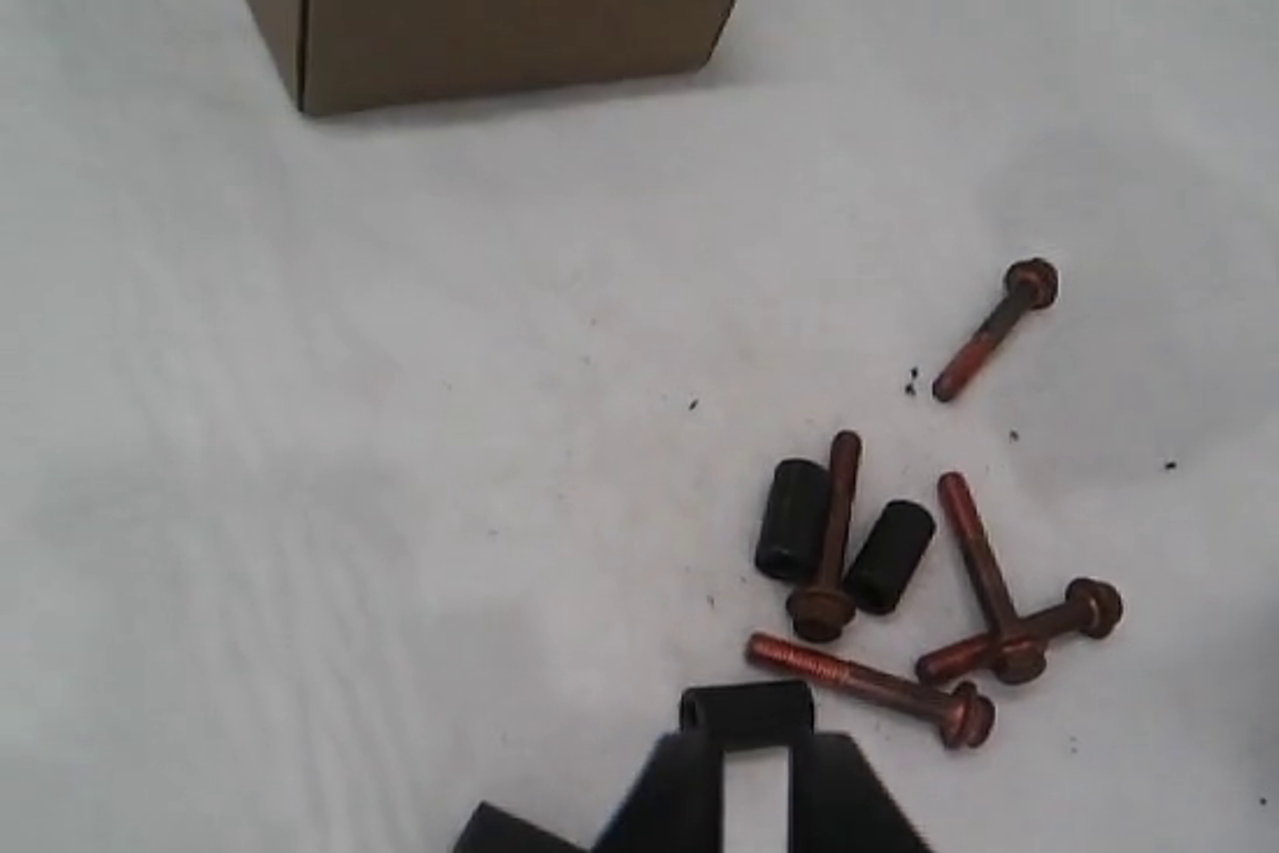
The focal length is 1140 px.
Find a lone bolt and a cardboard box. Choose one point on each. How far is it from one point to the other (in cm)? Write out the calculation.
Lone bolt: pixel (994, 331), depth ~ 40.2 cm
Cardboard box: pixel (489, 45), depth ~ 36.1 cm
Offset in the image plane ~ 18.6 cm
Depth offset = 40.2 - 36.1 = 4.1 cm
Straight-line distance = sqrt(offset in the image plane**2 + depth offset**2) = sqrt(18.6**2 + 4.1**2) = 19.0 cm
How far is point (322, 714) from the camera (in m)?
0.278
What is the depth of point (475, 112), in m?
0.376
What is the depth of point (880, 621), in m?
0.345
